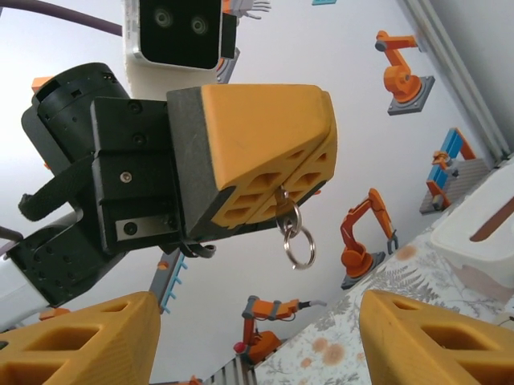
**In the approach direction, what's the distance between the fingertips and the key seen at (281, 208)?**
36 millimeters more.

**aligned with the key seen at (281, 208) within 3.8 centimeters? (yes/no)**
Yes.

